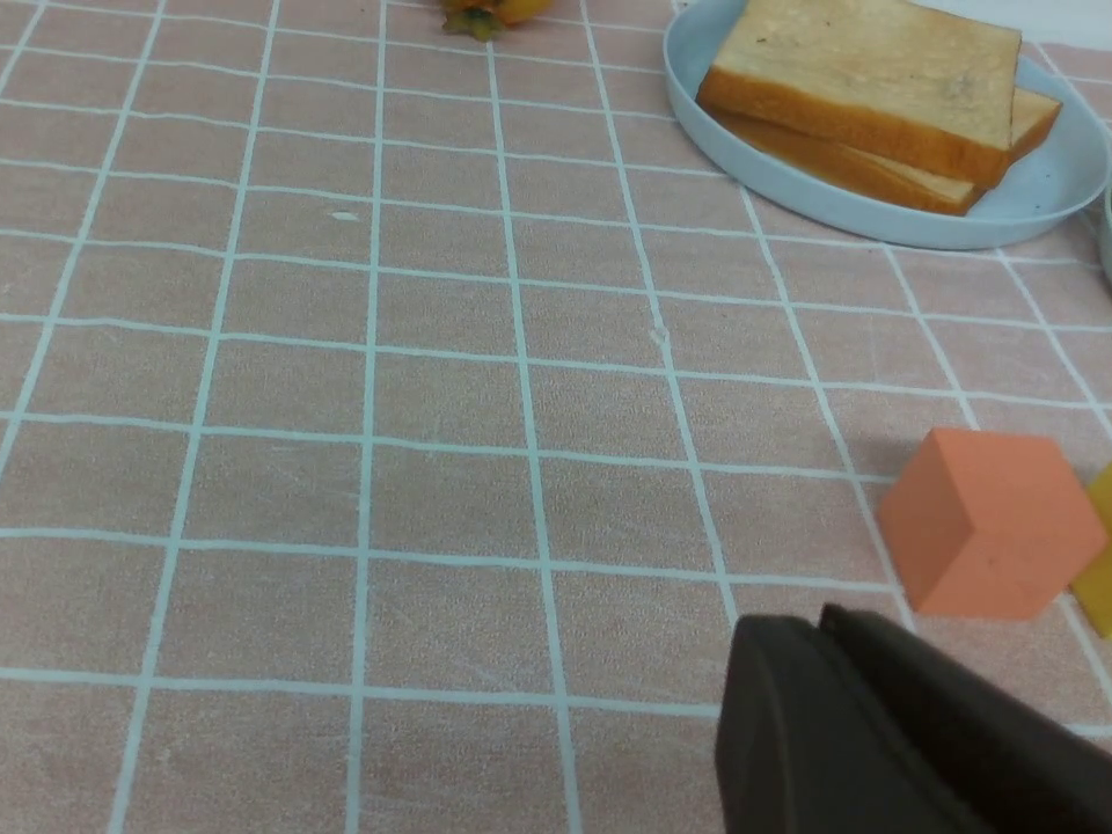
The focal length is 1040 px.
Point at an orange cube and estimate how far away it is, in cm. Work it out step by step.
Pixel: (980, 528)
Edge pixels: (985, 618), (999, 432)
Apparent size = √((999 - 985)² + (618 - 432)²) = 187 px
Physical size ≈ 5.1 cm
Depth = focal length × physical size / apparent size = 1040 × 5.1 / 187 = 28.4 cm
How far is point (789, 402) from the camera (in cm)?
35.2
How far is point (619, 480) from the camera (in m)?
0.315
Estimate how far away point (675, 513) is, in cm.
30.8
